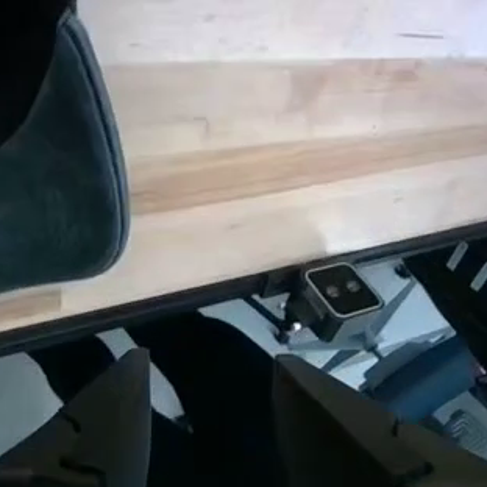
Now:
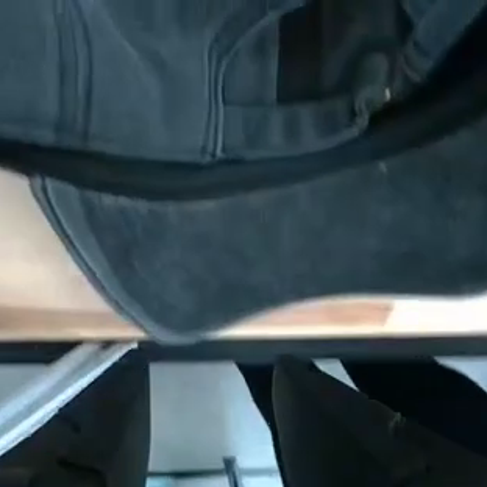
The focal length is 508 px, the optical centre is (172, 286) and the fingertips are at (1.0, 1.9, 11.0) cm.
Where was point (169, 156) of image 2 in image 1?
out of view
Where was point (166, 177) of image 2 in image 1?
out of view
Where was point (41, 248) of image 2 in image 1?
out of view
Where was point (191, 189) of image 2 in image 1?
out of view
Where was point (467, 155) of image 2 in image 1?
[26, 156]
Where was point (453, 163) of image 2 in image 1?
[21, 163]
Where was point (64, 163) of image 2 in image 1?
out of view
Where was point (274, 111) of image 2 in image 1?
out of view
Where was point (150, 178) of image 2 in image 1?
out of view
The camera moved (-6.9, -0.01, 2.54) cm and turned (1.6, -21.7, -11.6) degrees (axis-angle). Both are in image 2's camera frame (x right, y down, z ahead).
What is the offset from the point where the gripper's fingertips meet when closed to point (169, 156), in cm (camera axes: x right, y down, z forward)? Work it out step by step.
Match in image 1: out of view, so can't triangulate
Depth: about 17.4 cm
Right of the camera = (x - centre x) * depth / focal length = (169 - 172) * 17.4 / 508 = -0.1 cm
Down from the camera = (y - centre y) * depth / focal length = (156 - 286) * 17.4 / 508 = -4.5 cm
Offset = (right, down, depth) - fingertips = (-0.1, -4.5, 17.4) - (1.0, 1.9, 11.0) = (-1.1, -6.4, 6.4) cm
If I closed now, would that point be between the fingertips? no
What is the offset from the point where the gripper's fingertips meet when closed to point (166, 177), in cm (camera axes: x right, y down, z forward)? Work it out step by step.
Match in image 1: out of view, so can't triangulate
Depth: about 17.9 cm
Right of the camera = (x - centre x) * depth / focal length = (166 - 172) * 17.9 / 508 = -0.2 cm
Down from the camera = (y - centre y) * depth / focal length = (177 - 286) * 17.9 / 508 = -3.8 cm
Offset = (right, down, depth) - fingertips = (-0.2, -3.8, 17.9) - (1.0, 1.9, 11.0) = (-1.2, -5.7, 6.9) cm
If I closed now, would that point be between the fingertips? no
